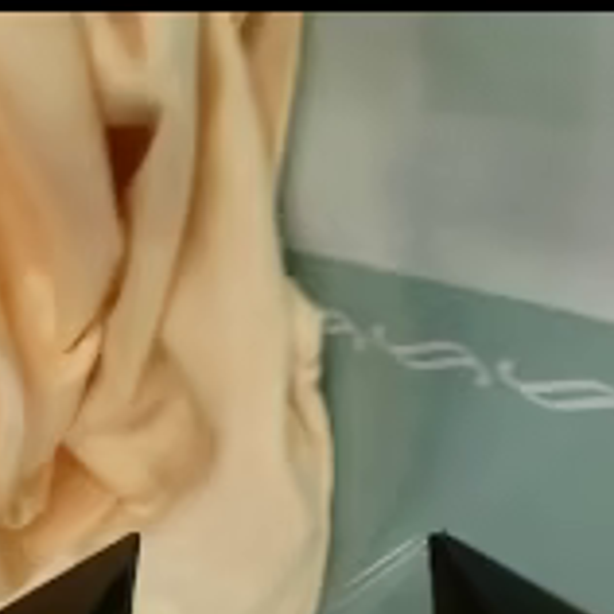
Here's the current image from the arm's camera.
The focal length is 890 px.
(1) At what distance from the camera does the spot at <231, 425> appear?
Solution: 0.249 m
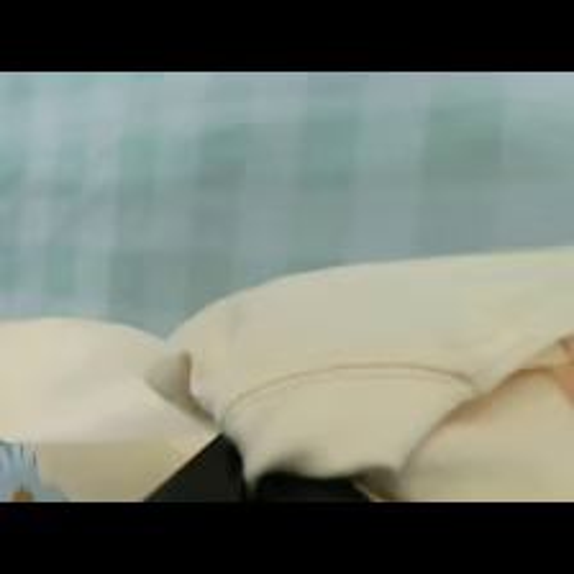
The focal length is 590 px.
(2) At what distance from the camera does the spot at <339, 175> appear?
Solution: 0.333 m
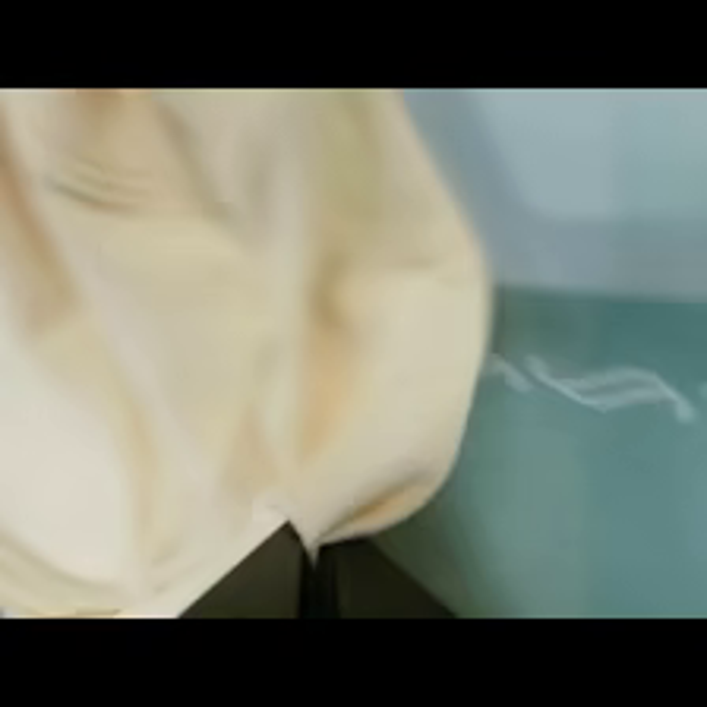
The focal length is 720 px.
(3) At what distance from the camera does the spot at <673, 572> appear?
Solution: 0.170 m
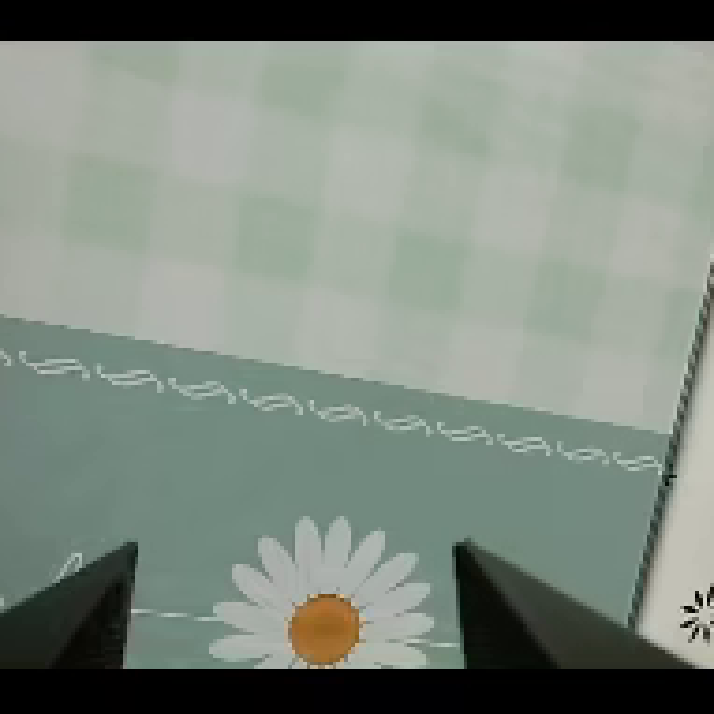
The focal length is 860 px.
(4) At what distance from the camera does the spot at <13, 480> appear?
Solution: 0.395 m
